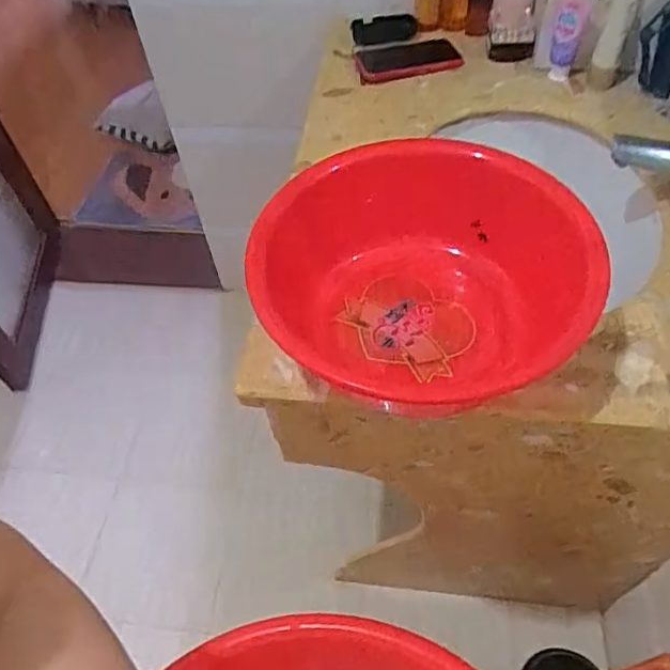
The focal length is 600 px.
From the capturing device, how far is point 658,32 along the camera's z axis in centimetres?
83.2

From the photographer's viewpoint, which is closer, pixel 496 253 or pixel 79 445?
pixel 496 253

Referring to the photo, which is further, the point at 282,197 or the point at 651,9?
the point at 651,9

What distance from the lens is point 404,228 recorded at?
27.46 inches

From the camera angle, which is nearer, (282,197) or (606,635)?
(282,197)

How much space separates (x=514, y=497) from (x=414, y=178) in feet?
1.440

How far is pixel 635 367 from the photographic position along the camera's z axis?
599mm

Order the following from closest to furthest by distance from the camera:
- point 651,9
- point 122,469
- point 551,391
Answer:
1. point 551,391
2. point 651,9
3. point 122,469

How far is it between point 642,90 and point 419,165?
464mm

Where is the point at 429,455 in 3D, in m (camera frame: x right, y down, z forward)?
(0.113, 0.145, 0.724)

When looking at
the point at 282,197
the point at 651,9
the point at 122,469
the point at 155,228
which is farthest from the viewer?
the point at 155,228

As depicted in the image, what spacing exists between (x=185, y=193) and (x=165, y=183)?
0.258 ft

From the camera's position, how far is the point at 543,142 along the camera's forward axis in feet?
2.998

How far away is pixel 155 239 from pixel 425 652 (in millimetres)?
1699

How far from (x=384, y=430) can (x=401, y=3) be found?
32.51 inches

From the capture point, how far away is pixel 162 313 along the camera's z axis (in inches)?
70.74

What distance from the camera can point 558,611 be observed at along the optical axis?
3.957 ft

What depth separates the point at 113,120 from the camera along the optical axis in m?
2.312

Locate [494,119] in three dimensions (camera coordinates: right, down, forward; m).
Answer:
(0.249, -0.338, 0.925)

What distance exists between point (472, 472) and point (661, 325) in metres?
0.279

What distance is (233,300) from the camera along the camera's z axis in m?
1.738

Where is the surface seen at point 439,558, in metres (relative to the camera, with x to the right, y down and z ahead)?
(0.184, 0.391, 1.063)

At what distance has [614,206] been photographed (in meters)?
0.849
